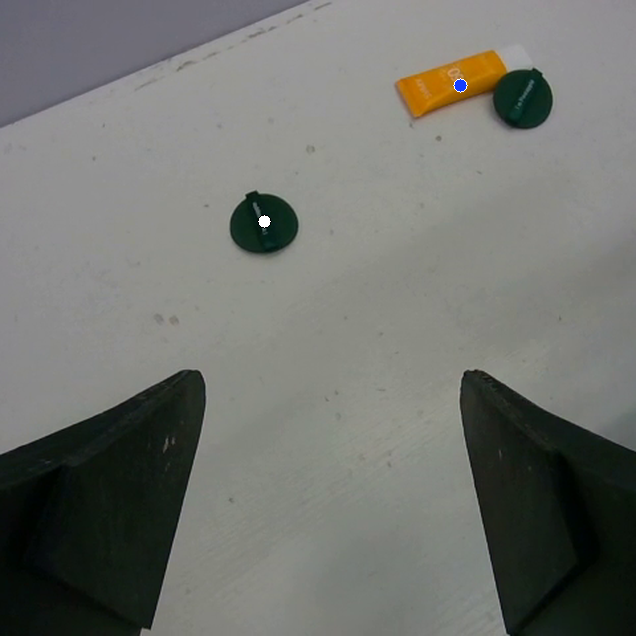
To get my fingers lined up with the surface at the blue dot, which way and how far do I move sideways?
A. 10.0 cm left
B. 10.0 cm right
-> B. 10.0 cm right
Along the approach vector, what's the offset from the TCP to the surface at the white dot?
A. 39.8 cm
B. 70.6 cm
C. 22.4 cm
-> C. 22.4 cm
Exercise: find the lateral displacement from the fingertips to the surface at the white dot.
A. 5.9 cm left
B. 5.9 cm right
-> A. 5.9 cm left
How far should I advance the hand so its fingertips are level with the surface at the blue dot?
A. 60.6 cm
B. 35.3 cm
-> B. 35.3 cm
